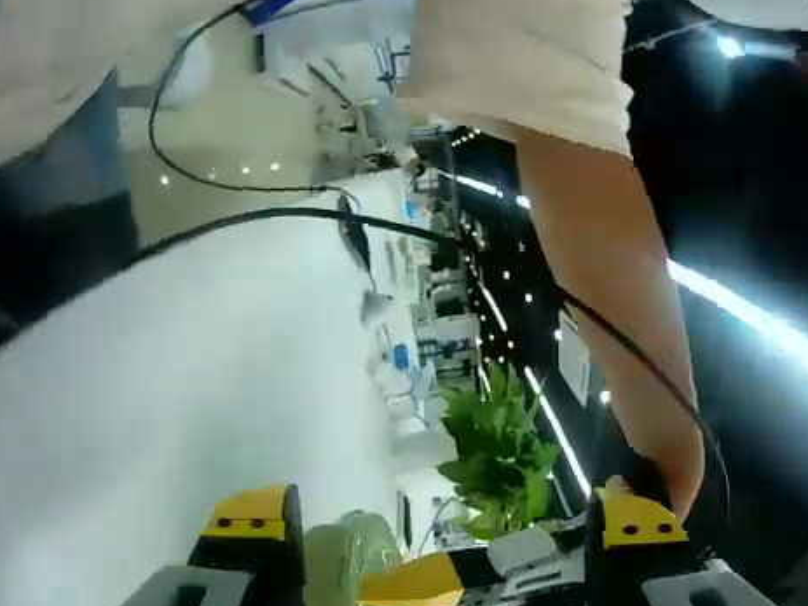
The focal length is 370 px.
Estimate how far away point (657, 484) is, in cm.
19.1
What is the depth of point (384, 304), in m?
0.698
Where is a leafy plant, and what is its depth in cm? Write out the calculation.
Pixel: (501, 465)
Opposite edges: (445, 477), (536, 432)
Span in the image = √((536 − 445)² + (477 − 432)²) = 102 px
Real span ≈ 18.3 cm
Depth = focal length × real span ÷ span in the image = 370 × 18.3 ÷ 102 = 66.4 cm
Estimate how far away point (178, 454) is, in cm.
13.1
